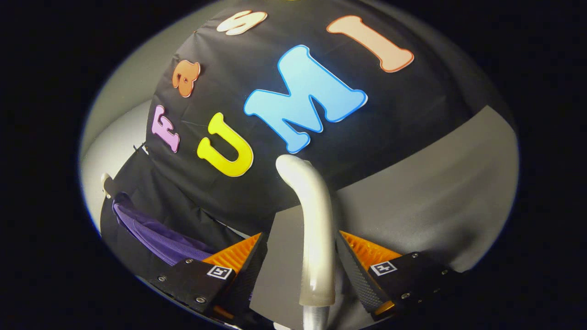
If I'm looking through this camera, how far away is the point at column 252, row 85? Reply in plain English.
About 402 millimetres.
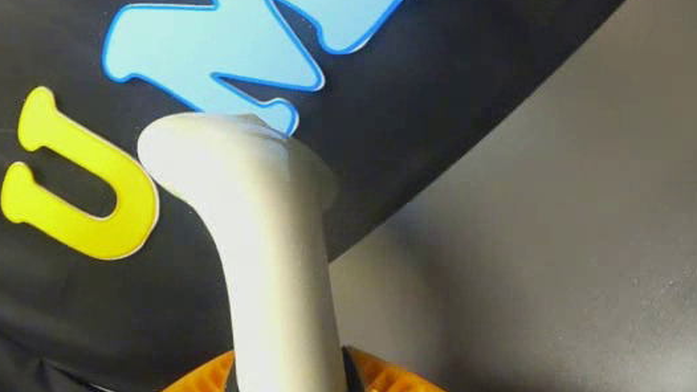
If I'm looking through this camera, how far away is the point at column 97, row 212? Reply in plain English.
About 623 millimetres.
